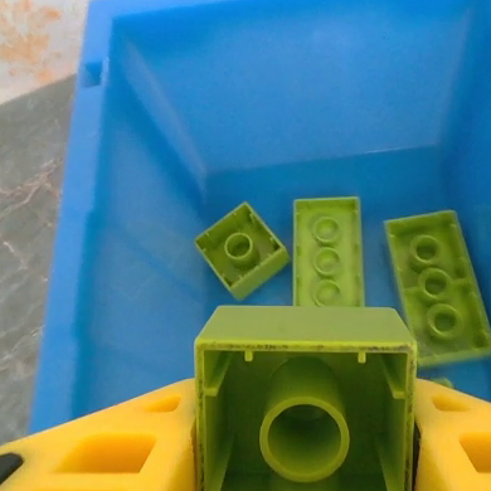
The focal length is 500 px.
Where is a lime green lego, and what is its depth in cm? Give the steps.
Pixel: (306, 387)
Edge pixels: (197, 414), (413, 414)
Span in pixels = 413 - 197 = 216 px
True span ≈ 3.1 cm
Depth = focal length * true span / span in pixels = 500 * 3.1 / 216 = 7.2 cm
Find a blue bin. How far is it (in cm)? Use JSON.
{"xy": [393, 81], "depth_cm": 21.3}
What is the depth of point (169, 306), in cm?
19.6
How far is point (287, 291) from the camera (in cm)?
23.8
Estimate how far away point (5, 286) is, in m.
0.26
